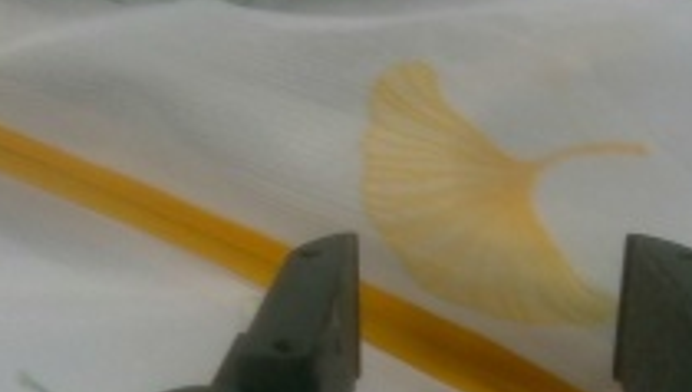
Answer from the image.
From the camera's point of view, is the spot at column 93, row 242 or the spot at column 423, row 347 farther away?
The spot at column 93, row 242

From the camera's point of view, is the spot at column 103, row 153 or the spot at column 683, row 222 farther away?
The spot at column 103, row 153

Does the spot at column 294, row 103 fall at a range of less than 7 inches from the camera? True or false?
True

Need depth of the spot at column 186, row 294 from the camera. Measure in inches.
5.5 inches

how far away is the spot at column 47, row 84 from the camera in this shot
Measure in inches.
5.9 inches

